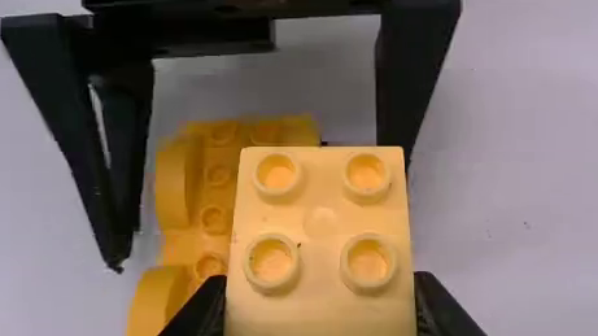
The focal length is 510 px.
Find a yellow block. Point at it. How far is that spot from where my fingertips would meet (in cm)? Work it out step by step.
Where the fingertips would meet: pixel (326, 302), depth ≈ 9.5 cm
Yellow block: pixel (319, 330), depth ≈ 8.1 cm
Forward = object depth - fingertip depth = 8.1 - 9.5 = -1.4 cm
Right of the fingertips ≈ -0.1 cm
Down from the fingertips ≈ -0.1 cm
Distance = √(forward² + right² + down²) = √((-1.4)² + (-0.1)² + (-0.1)²) = 1.4 cm
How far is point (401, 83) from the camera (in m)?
0.14
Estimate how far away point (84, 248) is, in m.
0.19
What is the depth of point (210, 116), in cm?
21.6
